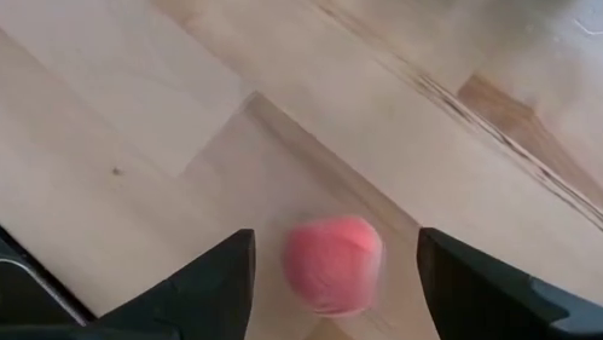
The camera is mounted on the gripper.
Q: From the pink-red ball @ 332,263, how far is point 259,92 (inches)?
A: 2.7
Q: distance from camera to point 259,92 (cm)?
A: 14.2
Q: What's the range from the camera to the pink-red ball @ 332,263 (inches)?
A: 4.1
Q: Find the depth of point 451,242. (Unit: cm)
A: 9.3
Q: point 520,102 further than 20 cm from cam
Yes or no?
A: No.
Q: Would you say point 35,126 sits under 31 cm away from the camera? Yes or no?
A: Yes.
